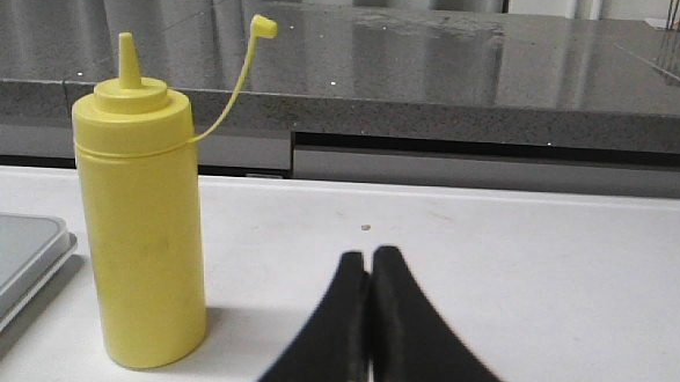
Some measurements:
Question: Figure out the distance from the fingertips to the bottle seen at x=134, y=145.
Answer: about 22.0 cm

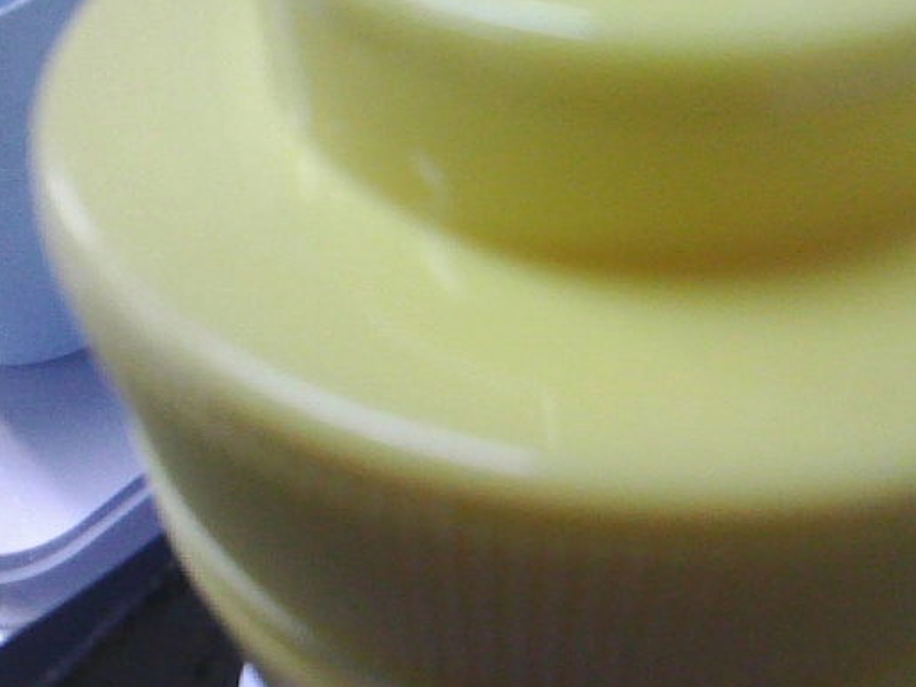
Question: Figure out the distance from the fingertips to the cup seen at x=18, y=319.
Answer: about 14.1 cm

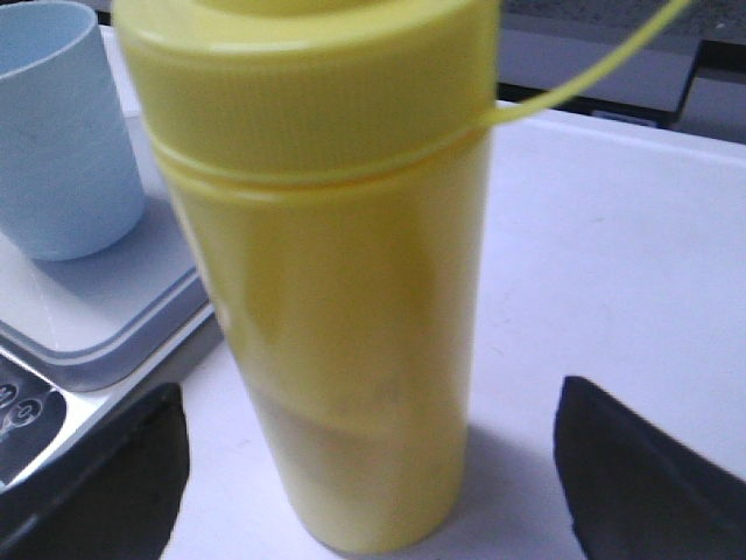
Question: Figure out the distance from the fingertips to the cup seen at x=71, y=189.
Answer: about 16.5 cm

